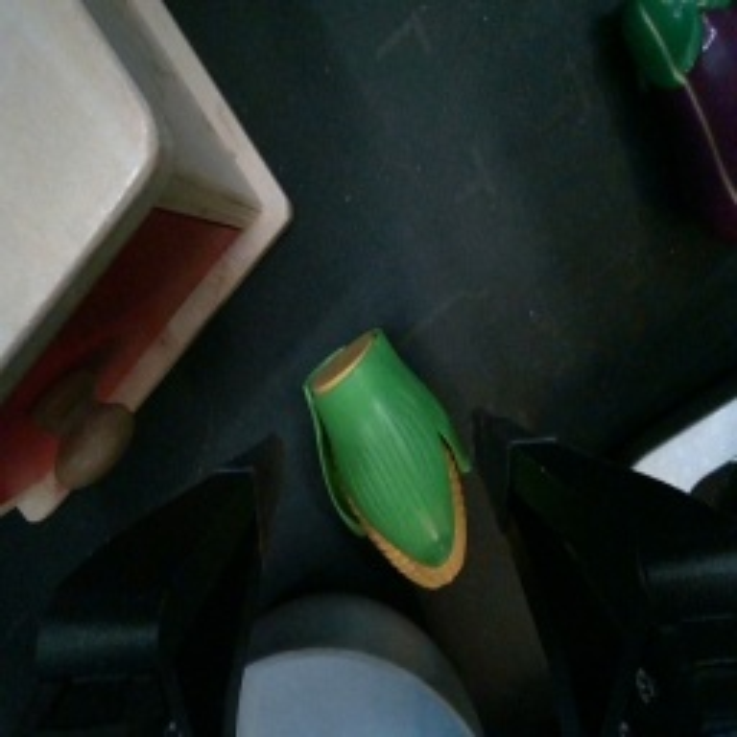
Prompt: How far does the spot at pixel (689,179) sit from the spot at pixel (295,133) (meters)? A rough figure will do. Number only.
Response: 0.14

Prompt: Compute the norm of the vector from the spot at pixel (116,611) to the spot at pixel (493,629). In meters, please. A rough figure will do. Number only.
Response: 0.17

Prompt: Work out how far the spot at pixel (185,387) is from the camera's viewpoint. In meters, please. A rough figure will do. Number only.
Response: 0.19

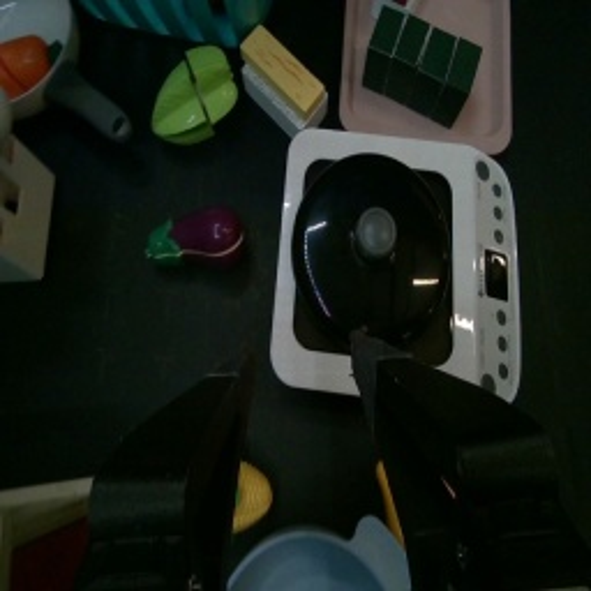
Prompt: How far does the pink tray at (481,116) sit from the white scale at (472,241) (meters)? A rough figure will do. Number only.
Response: 0.11

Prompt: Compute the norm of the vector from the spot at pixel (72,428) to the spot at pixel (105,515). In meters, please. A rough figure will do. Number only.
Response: 0.25

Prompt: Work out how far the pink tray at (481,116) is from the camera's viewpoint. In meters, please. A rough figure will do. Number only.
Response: 0.31

